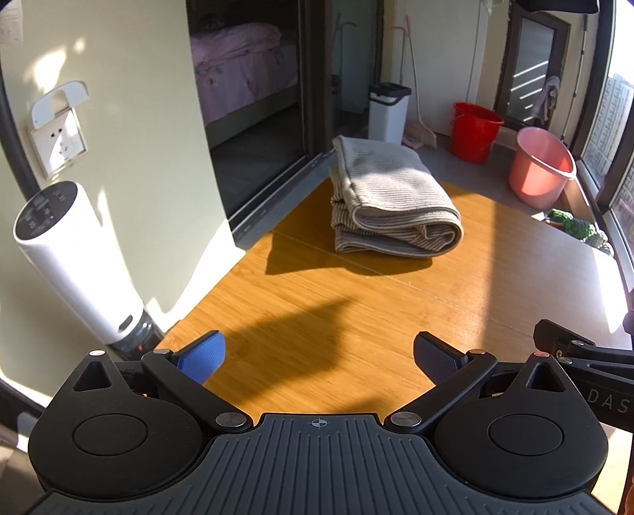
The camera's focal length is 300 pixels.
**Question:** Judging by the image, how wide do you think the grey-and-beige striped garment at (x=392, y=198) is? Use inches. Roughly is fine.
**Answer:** 6 in

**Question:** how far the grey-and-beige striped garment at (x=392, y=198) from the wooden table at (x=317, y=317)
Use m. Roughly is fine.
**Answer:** 0.16 m

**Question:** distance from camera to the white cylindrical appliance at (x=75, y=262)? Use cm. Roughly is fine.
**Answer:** 24 cm

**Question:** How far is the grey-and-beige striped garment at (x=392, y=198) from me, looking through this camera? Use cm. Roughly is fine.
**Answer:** 34 cm

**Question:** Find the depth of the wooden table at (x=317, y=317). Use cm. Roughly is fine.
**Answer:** 31 cm

